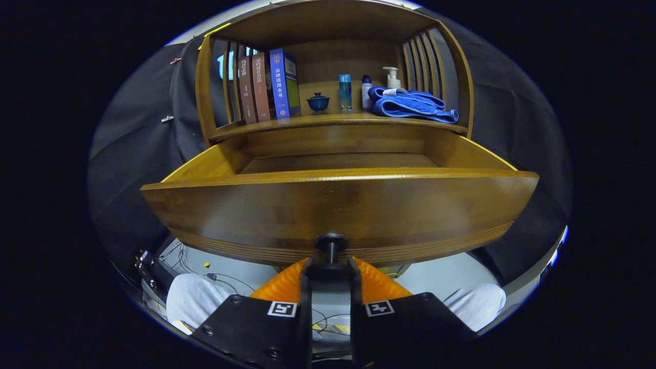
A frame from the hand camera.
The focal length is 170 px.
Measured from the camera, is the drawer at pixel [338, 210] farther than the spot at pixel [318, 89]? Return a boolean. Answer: False
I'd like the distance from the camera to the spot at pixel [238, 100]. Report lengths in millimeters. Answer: The spot at pixel [238, 100] sits about 350 millimeters away.
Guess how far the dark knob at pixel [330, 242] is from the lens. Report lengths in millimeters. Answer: I'd say 133 millimeters.
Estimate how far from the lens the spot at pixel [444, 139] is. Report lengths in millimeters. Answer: Maybe 292 millimeters.
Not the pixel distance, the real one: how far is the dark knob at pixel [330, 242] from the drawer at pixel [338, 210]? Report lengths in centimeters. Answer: My estimate is 3.4 centimeters.
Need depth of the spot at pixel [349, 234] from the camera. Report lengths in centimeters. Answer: 13.5 centimeters.
